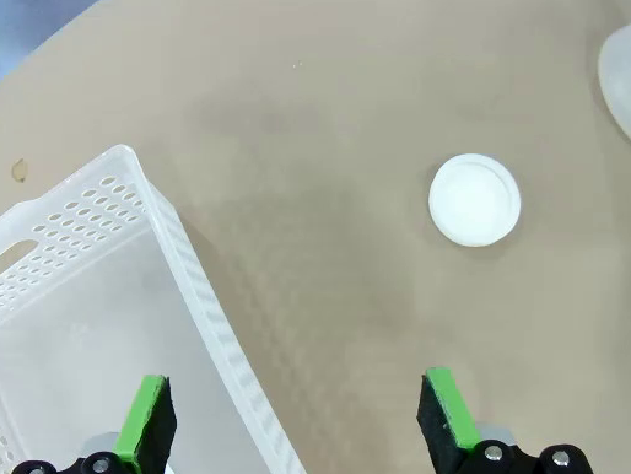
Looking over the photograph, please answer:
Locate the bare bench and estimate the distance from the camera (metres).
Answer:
(311, 106), 0.270 metres

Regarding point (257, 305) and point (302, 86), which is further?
point (302, 86)

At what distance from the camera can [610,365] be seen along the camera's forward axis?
0.231 metres

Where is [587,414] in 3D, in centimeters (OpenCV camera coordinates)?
(17.2, 10.8, 22.6)

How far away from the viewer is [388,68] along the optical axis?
0.892 ft

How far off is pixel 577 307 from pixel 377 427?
14.3cm

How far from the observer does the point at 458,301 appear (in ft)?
0.801

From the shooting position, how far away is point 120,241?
0.256 meters

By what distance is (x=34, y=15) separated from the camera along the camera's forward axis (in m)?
1.289

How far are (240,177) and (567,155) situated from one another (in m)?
0.211

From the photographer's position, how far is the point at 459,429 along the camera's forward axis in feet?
0.332

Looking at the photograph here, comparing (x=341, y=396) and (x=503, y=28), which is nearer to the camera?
(x=341, y=396)

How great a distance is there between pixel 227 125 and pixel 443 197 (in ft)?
0.454

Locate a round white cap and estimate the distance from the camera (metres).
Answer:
(474, 199), 0.247 metres

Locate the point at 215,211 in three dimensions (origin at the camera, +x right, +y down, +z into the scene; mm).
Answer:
(-60, -15, 261)

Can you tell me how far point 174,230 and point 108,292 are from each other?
0.070m

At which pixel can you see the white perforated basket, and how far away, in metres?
[65,222], 0.212 metres

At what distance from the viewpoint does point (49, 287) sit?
25.4 cm

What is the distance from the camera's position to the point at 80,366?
0.247 meters
